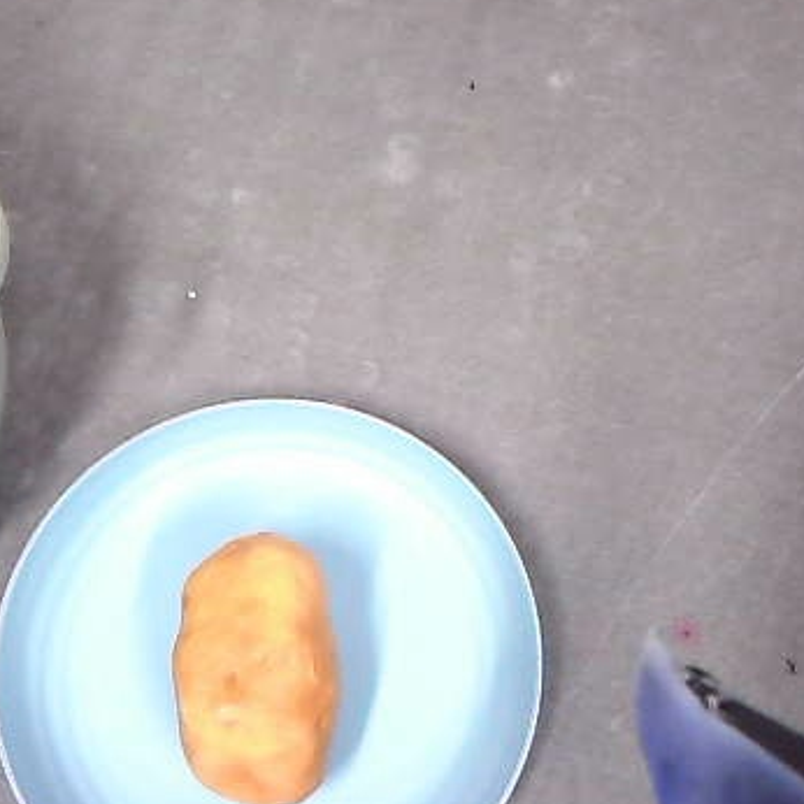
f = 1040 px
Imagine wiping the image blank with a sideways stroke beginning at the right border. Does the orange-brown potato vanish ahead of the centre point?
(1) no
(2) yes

(1) no

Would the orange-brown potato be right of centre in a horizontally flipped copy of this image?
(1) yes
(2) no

(1) yes

